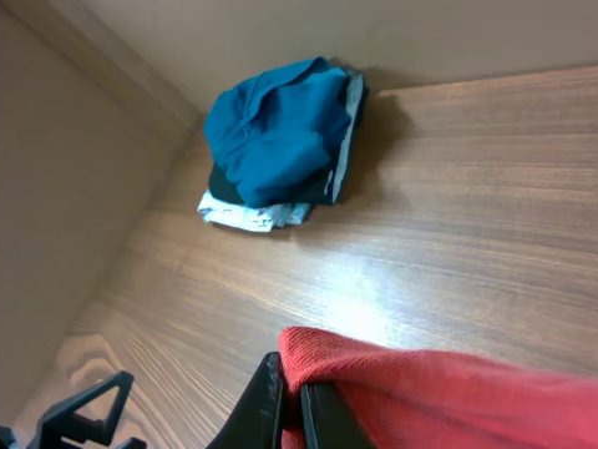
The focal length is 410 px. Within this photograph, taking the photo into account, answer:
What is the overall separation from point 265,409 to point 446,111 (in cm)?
55.3

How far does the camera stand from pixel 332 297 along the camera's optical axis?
0.501 m

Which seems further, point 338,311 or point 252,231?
point 252,231

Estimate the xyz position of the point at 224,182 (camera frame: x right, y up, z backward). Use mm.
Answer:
(-117, 66, -638)

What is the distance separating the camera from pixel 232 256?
0.656m

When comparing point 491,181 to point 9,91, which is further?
point 9,91

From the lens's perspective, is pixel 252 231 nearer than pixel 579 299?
No

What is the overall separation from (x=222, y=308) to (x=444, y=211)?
0.346m

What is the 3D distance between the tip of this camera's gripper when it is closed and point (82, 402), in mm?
357

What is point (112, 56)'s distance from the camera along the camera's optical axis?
2.850 ft

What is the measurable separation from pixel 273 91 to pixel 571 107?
0.366m

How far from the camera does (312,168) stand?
19.84 inches

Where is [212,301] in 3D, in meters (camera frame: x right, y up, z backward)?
(-0.135, -0.119, -0.629)

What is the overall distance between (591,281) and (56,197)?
89.5cm

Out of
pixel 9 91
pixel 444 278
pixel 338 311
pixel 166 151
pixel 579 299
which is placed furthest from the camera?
pixel 166 151

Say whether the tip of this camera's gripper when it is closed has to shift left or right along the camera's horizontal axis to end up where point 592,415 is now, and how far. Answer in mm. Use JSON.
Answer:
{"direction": "right", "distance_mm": 217}

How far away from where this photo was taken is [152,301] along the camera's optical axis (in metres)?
0.727

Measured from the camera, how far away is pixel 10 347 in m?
0.789

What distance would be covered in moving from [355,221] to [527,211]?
0.205 m

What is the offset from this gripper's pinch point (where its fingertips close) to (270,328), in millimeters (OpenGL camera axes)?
(-37, -103, -439)

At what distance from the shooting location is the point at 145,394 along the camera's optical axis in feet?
2.002

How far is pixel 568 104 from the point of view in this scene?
445 millimetres

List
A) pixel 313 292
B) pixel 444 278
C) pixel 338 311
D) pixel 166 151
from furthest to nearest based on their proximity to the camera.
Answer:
pixel 166 151
pixel 313 292
pixel 338 311
pixel 444 278

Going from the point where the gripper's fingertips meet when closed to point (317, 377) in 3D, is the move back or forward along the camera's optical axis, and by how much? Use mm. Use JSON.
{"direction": "back", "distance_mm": 18}

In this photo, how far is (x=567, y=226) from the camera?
38.3cm

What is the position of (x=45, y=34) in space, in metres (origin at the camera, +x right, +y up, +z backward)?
(-0.499, 0.374, -0.785)

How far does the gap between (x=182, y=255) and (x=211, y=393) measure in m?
0.286
